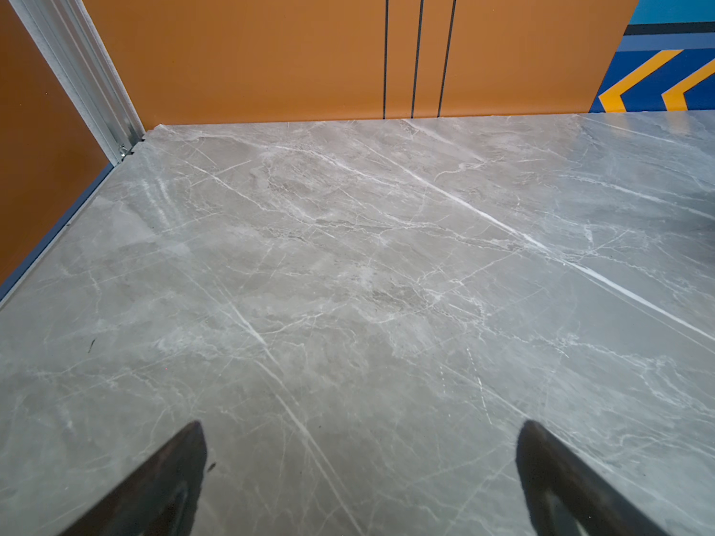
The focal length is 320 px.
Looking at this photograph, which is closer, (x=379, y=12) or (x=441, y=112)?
(x=379, y=12)

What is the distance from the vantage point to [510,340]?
0.651 ft

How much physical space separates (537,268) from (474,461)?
13.7 cm

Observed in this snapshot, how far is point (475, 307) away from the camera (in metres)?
0.214

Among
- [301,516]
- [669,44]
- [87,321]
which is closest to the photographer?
[301,516]

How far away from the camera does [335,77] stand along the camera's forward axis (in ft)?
1.262

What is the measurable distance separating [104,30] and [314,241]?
1.129ft

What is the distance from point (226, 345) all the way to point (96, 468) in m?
0.077

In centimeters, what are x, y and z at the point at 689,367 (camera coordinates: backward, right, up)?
(-18.2, 19.2, -5.4)

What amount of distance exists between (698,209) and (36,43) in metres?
0.640

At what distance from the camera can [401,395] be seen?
18.0cm

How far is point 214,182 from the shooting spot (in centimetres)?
31.6

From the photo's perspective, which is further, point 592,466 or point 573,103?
point 573,103

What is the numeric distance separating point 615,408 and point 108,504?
0.216 m

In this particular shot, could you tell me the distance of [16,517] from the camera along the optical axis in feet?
0.502

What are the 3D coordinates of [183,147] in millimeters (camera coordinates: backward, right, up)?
(-364, -195, 128)

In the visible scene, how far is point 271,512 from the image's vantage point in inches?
5.90

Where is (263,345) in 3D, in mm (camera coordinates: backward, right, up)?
(-203, -58, -45)

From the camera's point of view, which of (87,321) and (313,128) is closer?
(87,321)

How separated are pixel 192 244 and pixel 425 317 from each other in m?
0.191

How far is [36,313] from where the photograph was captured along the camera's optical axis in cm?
22.4

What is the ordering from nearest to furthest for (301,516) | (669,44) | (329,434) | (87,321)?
(301,516)
(329,434)
(87,321)
(669,44)

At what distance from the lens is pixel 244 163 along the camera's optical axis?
33.6 centimetres
